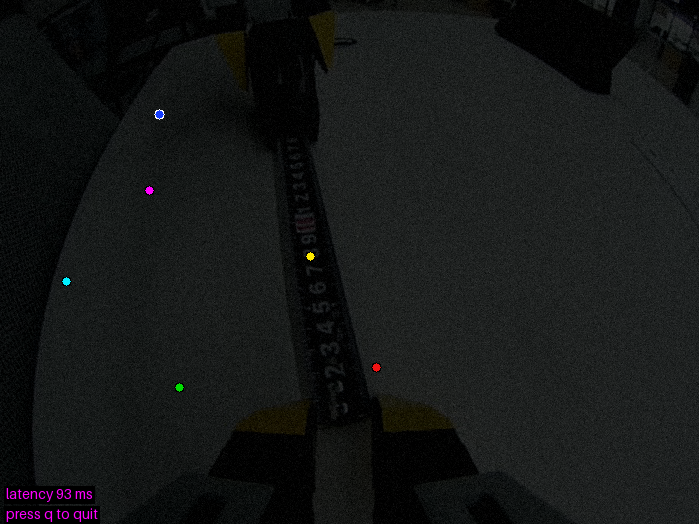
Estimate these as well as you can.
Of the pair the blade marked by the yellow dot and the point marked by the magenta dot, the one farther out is the point marked by the magenta dot.
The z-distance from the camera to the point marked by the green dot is 5.2 in.
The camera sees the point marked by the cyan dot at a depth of 6.4 in.
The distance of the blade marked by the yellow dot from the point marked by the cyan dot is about 7.0 in.
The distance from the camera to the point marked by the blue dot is 10.8 in.
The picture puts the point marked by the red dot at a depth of 5.6 in.
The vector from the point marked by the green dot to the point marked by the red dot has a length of 3.7 in.
